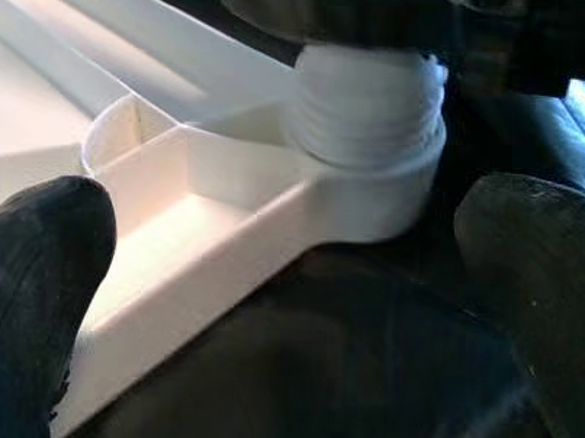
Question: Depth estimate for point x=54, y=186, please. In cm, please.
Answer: 8.6 cm

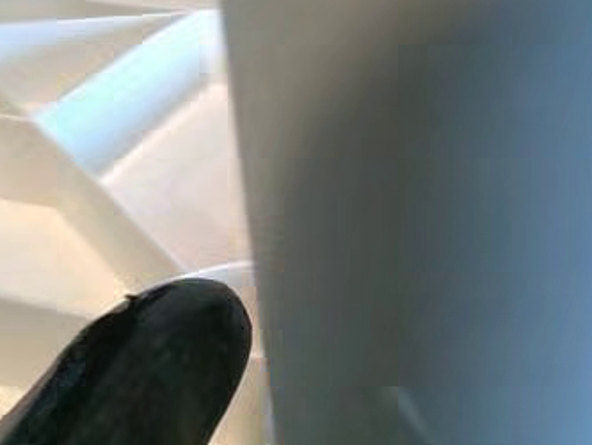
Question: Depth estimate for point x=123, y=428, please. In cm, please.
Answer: 6.9 cm

